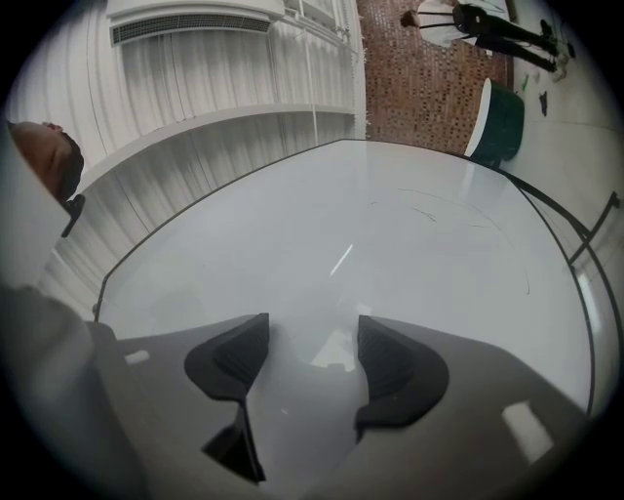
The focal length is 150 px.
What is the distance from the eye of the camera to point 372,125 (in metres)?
2.088

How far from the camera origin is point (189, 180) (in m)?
1.045

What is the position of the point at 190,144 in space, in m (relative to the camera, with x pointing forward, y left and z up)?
(0.907, 1.075, 0.902)

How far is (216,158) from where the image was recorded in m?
1.153

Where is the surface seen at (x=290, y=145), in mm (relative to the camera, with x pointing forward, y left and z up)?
(1741, 311, 1353)

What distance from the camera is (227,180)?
1.336 metres

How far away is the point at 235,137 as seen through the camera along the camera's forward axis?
1187mm

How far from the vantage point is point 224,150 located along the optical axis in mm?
1176

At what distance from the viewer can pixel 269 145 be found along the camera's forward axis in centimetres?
152.1

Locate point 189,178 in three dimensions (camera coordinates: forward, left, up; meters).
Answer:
(1.038, 1.127, 0.626)

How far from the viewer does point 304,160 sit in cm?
44.2

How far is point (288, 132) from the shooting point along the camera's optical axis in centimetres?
161.5
